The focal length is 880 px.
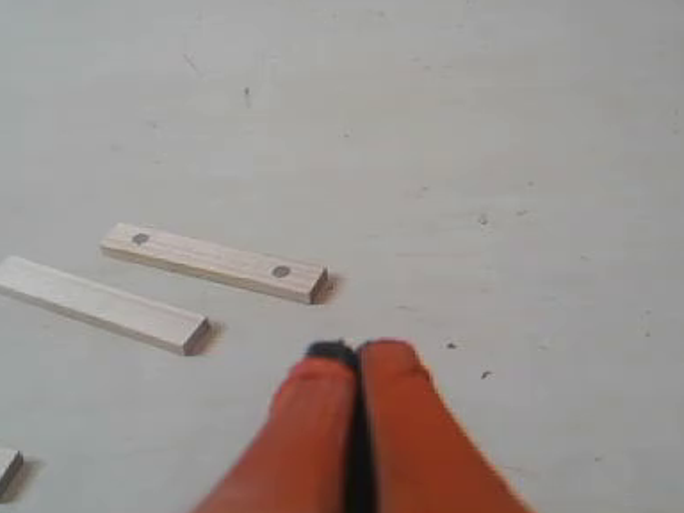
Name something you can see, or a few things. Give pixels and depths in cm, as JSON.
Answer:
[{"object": "plain stick", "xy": [97, 305], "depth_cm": 38.7}]

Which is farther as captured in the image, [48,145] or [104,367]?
[48,145]

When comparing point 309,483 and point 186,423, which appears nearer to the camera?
point 309,483

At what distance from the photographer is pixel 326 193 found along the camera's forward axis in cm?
43.7

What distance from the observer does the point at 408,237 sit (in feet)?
1.327

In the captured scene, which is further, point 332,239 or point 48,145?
point 48,145

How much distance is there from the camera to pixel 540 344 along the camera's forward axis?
34.8 centimetres

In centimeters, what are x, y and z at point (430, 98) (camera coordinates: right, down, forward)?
(5.0, -9.0, 49.4)

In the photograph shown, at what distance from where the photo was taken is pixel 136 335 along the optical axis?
0.374 m

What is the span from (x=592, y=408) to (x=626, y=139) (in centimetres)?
17.3

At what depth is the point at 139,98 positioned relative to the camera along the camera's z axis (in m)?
0.527

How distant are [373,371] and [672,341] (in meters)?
0.267

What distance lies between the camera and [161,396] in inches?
13.64

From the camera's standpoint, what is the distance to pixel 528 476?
30.6 cm

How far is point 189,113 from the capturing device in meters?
0.509

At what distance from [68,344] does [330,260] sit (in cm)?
11.6

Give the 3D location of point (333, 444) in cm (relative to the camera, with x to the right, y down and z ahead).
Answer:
(-0.1, 1.9, 9.0)

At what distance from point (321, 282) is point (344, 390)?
285 millimetres
